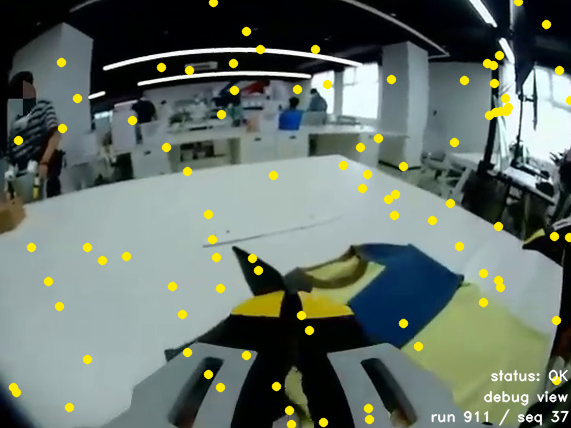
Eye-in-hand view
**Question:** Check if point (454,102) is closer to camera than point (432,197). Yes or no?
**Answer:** No.

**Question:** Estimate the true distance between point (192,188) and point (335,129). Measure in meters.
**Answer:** A string stretched from point (192,188) to point (335,129) would measure 2.67 meters.

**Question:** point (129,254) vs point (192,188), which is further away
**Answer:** Comparing how far point (129,254) and point (192,188) are from the camera, the farther is point (192,188).

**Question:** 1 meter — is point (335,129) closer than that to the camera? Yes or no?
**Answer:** No.

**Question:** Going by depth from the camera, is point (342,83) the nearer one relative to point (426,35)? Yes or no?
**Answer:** No.

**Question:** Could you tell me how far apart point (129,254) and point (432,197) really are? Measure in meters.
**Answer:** Going straight from point (129,254) to point (432,197) covers 0.87 meters.

